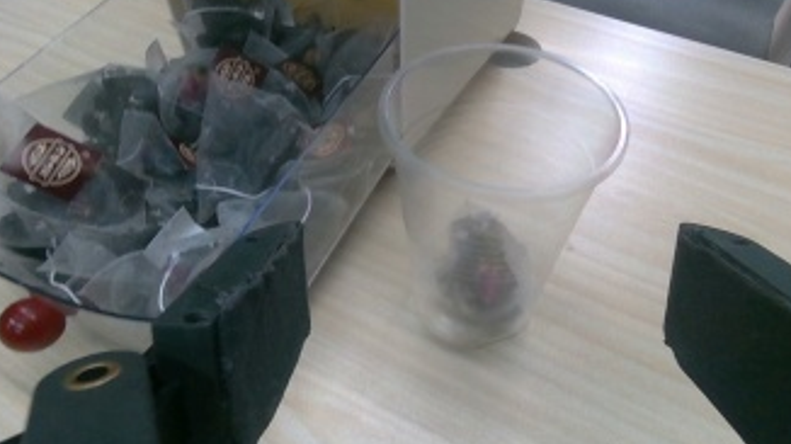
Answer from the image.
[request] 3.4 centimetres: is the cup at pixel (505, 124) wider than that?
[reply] yes
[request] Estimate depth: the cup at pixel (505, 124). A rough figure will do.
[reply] ~19 centimetres
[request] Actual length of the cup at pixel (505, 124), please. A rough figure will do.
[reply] ~9 centimetres
